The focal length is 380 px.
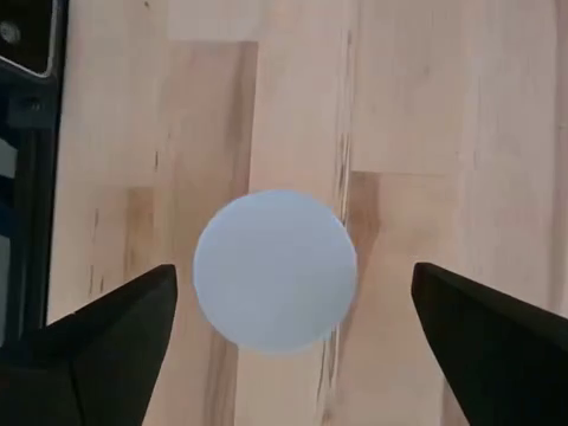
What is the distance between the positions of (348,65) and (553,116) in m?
0.09

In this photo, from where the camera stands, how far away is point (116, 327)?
7.0cm

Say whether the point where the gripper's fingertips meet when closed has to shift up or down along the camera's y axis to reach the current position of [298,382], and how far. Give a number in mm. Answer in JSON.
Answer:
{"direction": "down", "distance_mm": 55}

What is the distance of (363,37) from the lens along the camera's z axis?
16.6 cm

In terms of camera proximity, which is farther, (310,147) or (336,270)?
(310,147)

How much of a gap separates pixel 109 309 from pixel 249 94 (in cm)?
12.1

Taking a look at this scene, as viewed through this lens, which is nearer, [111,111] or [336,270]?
[336,270]

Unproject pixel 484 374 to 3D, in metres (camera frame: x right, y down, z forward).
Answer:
(0.040, 0.033, 0.079)

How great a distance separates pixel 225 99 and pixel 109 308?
11.9cm

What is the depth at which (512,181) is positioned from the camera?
0.16 metres

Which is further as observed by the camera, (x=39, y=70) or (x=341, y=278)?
(x=39, y=70)

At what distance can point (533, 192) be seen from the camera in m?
0.16

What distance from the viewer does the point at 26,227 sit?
0.570 ft

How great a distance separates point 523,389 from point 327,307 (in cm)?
4.3

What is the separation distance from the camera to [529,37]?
16.0 cm

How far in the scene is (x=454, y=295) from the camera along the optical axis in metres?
0.09

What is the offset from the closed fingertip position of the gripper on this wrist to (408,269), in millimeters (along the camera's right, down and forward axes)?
(47, 5, 54)

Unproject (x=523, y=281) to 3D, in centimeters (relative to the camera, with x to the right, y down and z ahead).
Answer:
(9.7, 2.8, 15.9)

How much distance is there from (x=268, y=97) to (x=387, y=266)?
89 millimetres

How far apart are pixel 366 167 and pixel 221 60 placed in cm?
8.0

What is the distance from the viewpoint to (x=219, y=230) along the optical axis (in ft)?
0.33

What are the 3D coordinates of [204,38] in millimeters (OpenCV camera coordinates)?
(-36, -79, 172)

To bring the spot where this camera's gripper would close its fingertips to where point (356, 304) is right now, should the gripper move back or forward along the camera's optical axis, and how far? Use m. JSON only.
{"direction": "forward", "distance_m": 0.055}

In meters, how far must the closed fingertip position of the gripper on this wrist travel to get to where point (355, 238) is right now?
0.06

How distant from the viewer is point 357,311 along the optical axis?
6.48 inches
